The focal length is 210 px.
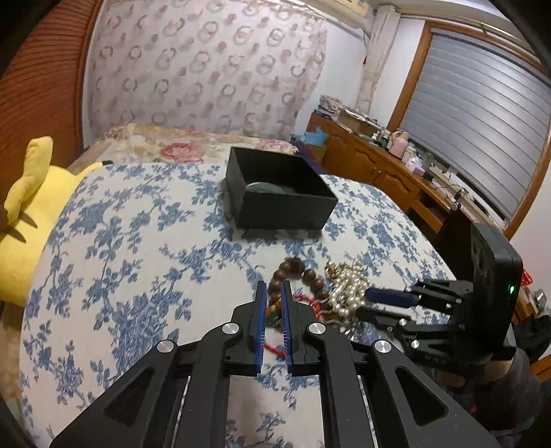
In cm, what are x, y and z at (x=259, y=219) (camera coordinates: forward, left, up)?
(25.4, 2.0, 1.9)

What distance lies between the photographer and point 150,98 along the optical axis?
139.8cm

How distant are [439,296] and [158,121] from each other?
7.341ft

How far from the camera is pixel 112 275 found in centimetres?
15.8

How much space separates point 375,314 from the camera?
0.172 m

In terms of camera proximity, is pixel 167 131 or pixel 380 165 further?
pixel 380 165

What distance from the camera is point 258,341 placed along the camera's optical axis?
7.6 cm

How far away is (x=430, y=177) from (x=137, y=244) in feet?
6.273

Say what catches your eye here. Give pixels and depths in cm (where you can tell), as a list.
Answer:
- patterned curtain [207,69]: 142.6 cm
- wooden beads [307,276]: 22.3 cm
- yellow plush toy [24,221]
- cluttered wooden dresser [379,159]: 142.7 cm

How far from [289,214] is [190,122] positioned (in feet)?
6.587

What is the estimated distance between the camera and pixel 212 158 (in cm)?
102.5

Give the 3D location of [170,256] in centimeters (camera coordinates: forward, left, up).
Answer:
(19.9, 10.8, -2.2)

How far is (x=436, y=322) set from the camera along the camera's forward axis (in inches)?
8.98

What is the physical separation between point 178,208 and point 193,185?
0.060m

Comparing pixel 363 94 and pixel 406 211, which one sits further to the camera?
pixel 363 94

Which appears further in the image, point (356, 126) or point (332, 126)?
point (332, 126)

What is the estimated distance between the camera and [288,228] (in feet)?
0.930

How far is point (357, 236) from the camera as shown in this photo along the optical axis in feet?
1.064
